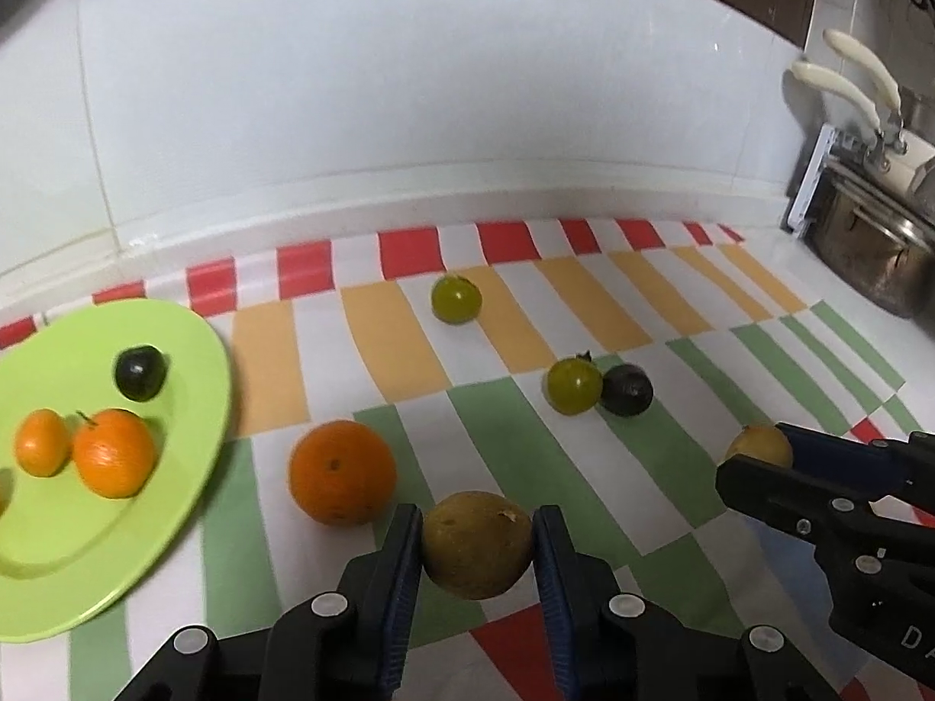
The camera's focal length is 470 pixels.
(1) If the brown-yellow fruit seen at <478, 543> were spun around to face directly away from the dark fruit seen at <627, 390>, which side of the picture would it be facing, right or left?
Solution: left
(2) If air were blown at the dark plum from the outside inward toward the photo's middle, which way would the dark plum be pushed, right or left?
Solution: right
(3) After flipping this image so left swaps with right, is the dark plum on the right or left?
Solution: right
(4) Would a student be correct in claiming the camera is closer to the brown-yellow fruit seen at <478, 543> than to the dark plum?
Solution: yes
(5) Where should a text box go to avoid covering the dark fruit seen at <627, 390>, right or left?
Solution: left
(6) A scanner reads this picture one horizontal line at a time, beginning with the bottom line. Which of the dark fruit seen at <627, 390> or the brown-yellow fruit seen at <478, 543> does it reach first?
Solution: the brown-yellow fruit
